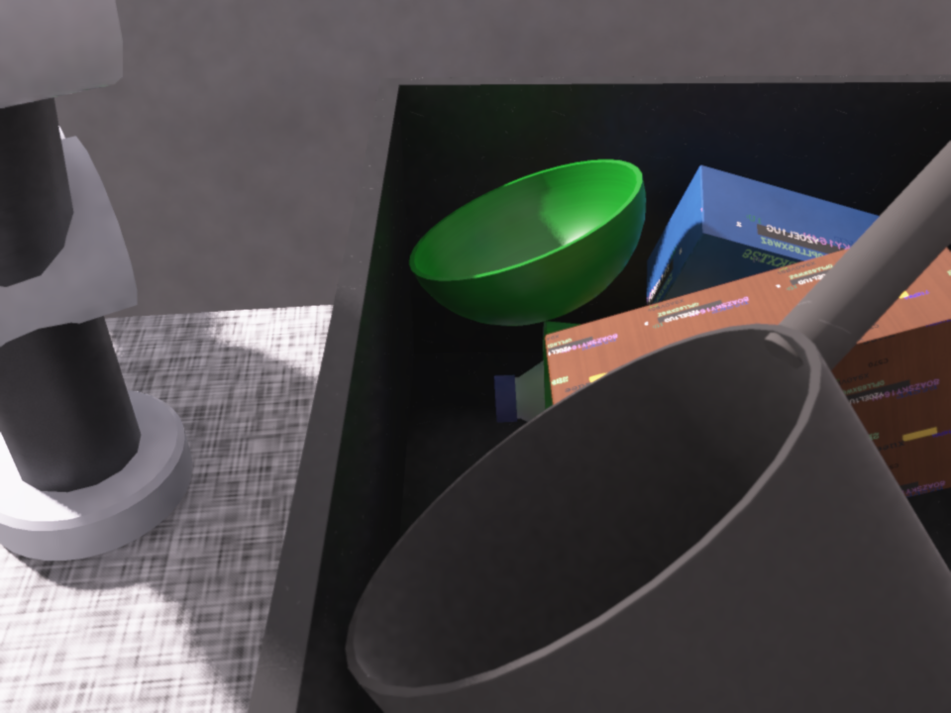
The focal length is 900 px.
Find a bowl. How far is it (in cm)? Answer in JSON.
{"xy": [531, 233], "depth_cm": 57.1}
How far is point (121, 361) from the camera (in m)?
0.70
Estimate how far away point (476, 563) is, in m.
0.35
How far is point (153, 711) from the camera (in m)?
0.47
